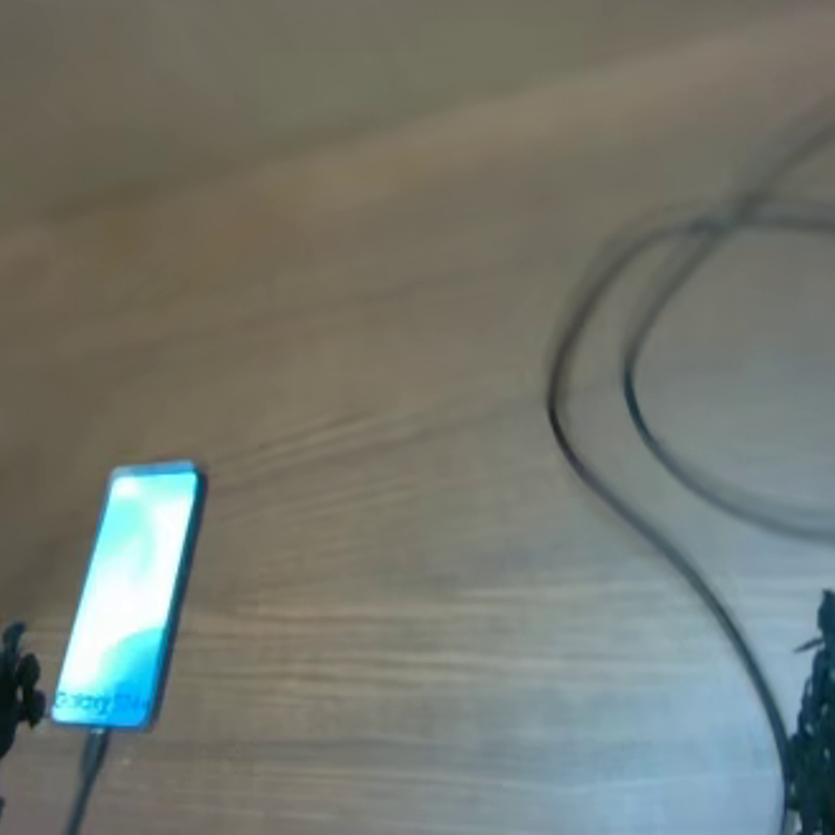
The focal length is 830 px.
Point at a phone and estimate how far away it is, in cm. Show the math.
Pixel: (112, 671)
Endpoints: (101, 727), (162, 462)
Size in the image = √((162 - 101)² + (727 - 462)²) = 272 px
Actual size ≈ 16.7 cm
Distance from the camera = focal length · actual size / size in the image = 830 · 16.7 / 272 = 51.0 cm
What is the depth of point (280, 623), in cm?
47.2
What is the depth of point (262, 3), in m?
0.571
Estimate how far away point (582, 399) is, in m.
0.467
